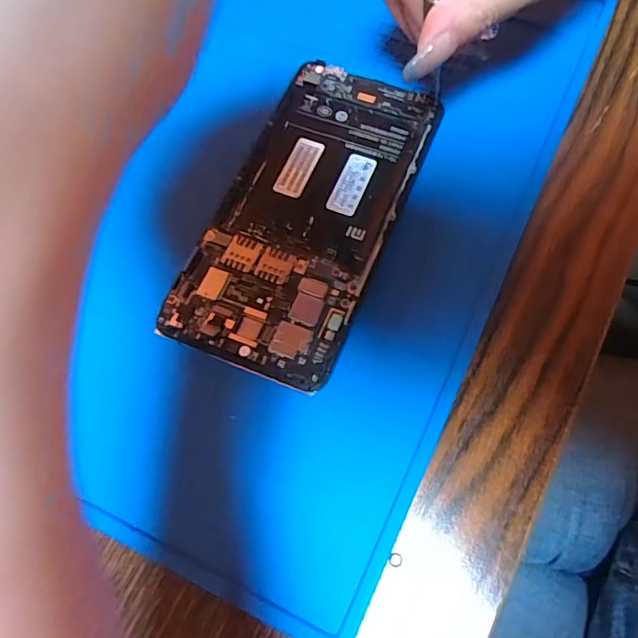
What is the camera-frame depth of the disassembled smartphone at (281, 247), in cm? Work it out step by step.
Edges: (361, 77), (234, 365)
Actual size across the view ≈ 13.5 cm
Size in the image = √((361 - 234)² + (365 - 77)²) = 315 px
Focal length ≈ 510 px
Distance = focal length × actual size / size in the image = 510 × 13.5 / 315 = 21.9 cm
